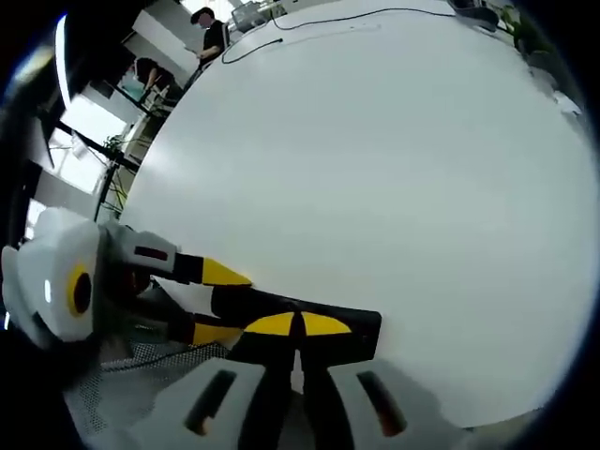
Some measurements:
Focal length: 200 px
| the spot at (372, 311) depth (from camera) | 0.115 m |
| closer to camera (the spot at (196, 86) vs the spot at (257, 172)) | the spot at (257, 172) |
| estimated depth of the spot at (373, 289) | 0.127 m |
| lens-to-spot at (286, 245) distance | 0.168 m |
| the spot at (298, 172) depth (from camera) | 0.185 m |
